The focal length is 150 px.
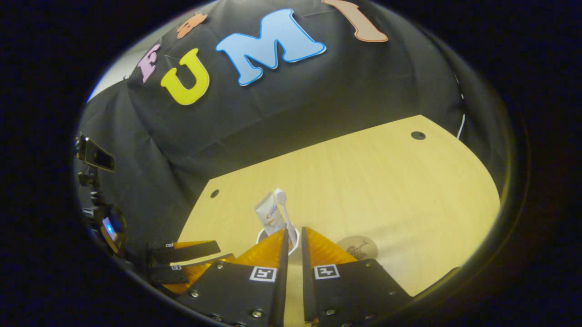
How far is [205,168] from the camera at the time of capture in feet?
2.856

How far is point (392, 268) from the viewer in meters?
0.146

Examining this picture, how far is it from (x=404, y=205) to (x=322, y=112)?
0.446 meters

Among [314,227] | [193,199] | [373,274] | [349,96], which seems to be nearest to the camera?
[373,274]

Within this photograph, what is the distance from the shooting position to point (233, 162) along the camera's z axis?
0.790m

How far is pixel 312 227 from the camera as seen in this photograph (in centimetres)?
30.7

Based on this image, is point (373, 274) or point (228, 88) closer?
point (373, 274)

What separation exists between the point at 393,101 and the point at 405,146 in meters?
0.235

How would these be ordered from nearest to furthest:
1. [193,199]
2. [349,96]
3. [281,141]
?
[349,96] < [281,141] < [193,199]

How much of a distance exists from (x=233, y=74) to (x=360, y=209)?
0.674 meters

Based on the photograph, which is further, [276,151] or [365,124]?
[276,151]

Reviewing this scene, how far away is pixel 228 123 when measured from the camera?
61.7cm

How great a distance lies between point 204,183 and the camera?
39.46 inches

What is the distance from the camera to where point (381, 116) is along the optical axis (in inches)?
17.62

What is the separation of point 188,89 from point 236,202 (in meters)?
0.669

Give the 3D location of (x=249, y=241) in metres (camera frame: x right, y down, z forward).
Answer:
(-0.099, 0.191, 0.355)

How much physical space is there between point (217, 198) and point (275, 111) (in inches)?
19.93

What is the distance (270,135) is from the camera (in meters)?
0.619

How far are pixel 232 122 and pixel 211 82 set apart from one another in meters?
0.250

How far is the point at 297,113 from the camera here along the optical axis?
0.519 meters

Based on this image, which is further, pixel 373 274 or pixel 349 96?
pixel 349 96

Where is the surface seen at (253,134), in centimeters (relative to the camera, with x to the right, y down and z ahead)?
(-15.1, -22.0, 63.5)

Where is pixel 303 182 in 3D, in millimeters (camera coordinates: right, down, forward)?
(52, 15, 446)
